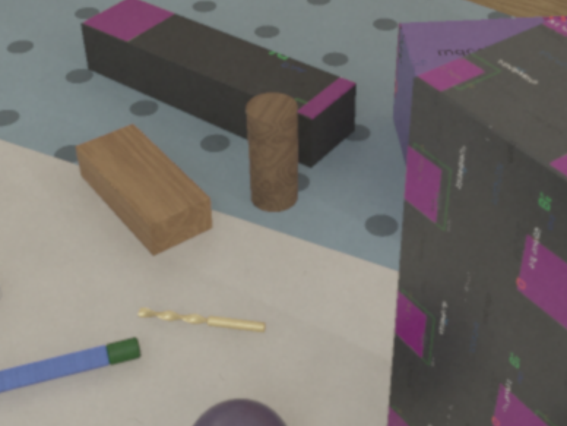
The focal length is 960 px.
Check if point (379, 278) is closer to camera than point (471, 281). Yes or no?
no

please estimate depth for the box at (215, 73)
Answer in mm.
roughly 558 mm

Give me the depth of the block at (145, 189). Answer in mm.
roughly 498 mm

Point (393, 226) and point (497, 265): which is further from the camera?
point (393, 226)

